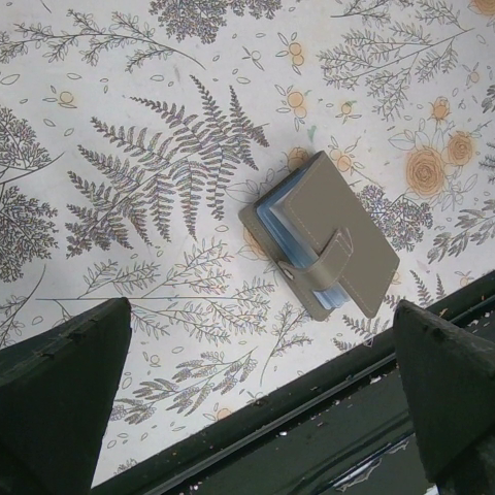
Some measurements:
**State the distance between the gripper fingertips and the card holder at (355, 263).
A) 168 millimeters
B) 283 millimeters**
A

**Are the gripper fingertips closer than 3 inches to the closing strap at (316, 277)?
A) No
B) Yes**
A

